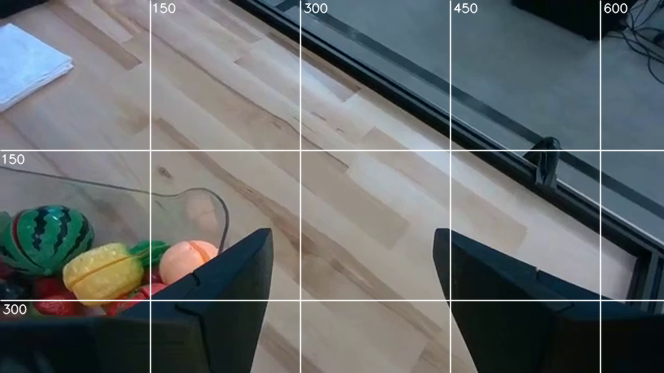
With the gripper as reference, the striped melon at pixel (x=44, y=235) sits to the left.
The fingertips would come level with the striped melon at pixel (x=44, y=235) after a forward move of 14 cm.
